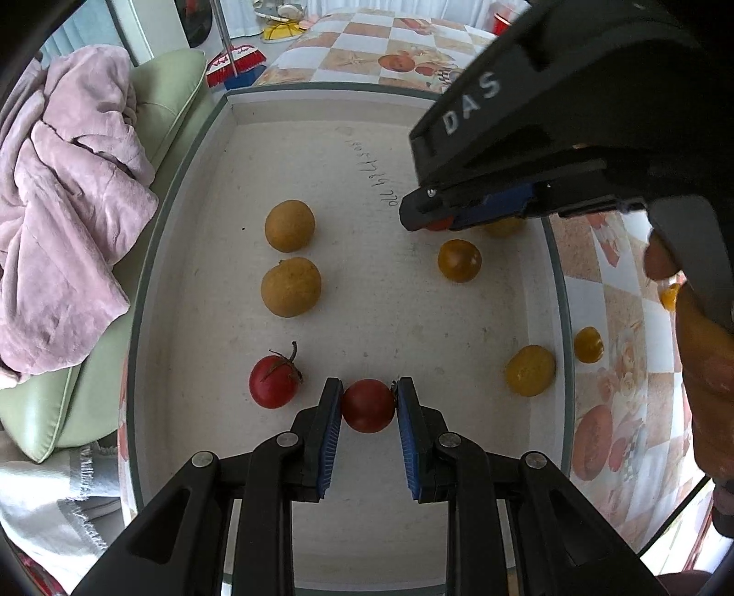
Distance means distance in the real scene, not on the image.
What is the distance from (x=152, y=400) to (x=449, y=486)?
13.6cm

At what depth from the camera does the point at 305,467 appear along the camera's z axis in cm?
6.8

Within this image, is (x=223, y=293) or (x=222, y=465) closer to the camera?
(x=222, y=465)

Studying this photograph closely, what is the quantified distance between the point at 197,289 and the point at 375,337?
10.1cm

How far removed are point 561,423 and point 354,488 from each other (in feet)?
0.351

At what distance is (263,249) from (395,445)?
0.122 metres

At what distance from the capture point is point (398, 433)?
0.127 meters

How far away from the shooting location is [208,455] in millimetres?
64

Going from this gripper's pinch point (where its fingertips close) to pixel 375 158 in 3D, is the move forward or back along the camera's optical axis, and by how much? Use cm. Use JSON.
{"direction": "forward", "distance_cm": 3.4}

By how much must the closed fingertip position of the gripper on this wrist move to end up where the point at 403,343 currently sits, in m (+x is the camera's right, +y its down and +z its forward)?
(0.017, -0.020, 0.007)

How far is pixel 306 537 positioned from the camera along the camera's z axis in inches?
4.32

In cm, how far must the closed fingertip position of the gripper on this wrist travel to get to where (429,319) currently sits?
4.5

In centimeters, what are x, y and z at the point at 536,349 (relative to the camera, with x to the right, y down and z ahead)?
(8.4, 1.8, 12.4)

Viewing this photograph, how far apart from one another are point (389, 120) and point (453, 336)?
6.34 inches

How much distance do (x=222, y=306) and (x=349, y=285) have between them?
0.069 m

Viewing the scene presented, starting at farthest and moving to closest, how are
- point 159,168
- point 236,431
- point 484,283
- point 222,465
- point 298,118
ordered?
point 159,168
point 298,118
point 484,283
point 236,431
point 222,465

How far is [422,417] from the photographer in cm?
8.9

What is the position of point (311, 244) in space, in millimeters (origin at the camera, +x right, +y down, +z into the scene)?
(-31, -37, 146)

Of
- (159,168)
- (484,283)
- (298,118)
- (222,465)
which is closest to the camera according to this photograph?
(222,465)

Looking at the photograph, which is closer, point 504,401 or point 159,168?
point 504,401

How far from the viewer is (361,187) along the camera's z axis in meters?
0.158

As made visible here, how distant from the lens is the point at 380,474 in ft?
0.399

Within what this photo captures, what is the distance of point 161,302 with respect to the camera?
0.383ft

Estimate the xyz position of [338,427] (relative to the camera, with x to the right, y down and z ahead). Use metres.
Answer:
(-0.012, 0.046, 0.106)

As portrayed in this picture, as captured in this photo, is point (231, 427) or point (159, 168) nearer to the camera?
point (231, 427)

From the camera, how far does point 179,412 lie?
12.0 cm

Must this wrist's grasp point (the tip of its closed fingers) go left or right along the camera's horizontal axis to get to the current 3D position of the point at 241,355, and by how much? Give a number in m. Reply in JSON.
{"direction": "left", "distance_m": 0.063}
